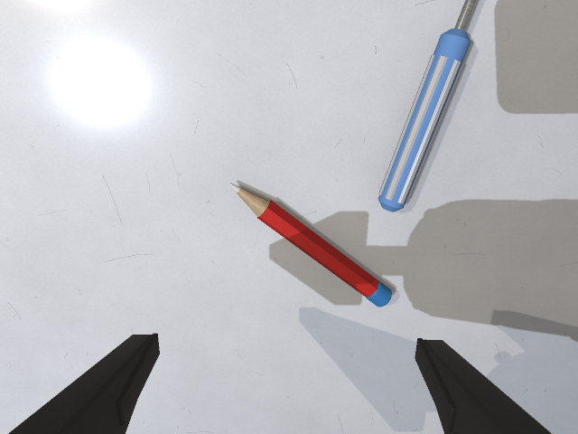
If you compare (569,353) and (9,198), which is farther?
(569,353)

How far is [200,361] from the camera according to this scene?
19.4cm

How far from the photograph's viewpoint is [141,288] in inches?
7.09

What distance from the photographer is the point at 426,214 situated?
0.561ft

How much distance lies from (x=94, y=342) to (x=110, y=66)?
0.125m

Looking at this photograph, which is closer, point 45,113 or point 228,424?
point 45,113

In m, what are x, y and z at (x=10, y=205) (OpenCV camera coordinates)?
(-0.116, -0.005, 0.166)

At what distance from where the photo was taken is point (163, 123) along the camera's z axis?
15.6cm

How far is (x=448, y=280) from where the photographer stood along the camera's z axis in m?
0.182

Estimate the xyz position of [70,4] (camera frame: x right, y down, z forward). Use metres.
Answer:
(-0.078, -0.076, 0.142)

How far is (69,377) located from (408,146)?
0.191 meters

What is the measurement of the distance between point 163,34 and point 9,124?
7.0 cm

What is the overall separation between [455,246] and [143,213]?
0.447 ft

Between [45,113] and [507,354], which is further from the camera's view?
[507,354]

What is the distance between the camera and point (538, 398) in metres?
0.206

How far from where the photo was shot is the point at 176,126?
0.514 feet

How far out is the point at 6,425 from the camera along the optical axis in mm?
205
